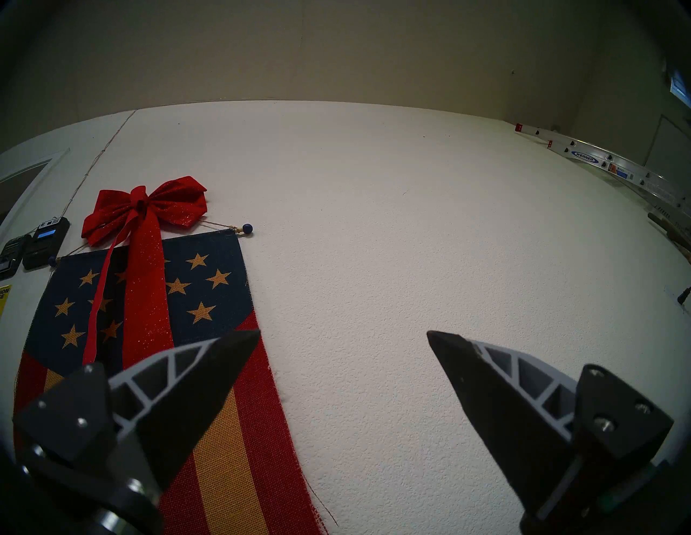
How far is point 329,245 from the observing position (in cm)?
50.0

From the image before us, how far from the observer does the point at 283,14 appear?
46.84 inches

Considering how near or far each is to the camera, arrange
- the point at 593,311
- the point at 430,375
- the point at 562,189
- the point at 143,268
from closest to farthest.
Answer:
1. the point at 430,375
2. the point at 143,268
3. the point at 593,311
4. the point at 562,189

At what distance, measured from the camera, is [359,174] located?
776 millimetres

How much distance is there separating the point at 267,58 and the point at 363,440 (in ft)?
5.843

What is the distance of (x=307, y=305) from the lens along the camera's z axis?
1.257 ft

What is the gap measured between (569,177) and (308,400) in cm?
167.4

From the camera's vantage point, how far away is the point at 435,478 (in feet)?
0.768

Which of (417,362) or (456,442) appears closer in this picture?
(456,442)

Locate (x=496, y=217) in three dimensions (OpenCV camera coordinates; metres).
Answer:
(0.420, -0.133, 0.693)

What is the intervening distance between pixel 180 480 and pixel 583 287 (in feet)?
2.525

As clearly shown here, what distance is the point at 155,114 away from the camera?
1099mm

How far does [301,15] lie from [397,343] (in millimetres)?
1760

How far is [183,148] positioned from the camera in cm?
78.7

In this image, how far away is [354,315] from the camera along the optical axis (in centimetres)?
38.1

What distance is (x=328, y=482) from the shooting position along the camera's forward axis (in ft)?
0.735

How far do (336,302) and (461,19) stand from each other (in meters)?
2.321

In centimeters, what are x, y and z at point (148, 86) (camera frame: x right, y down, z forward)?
(-104.0, -95.1, 114.5)

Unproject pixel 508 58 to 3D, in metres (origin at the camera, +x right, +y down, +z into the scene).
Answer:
(1.430, -1.798, 1.882)

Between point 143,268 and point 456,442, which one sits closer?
point 456,442

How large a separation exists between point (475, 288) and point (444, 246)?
0.124 metres

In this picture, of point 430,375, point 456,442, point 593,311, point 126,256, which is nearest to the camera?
point 456,442

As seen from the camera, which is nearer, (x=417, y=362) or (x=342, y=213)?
(x=417, y=362)
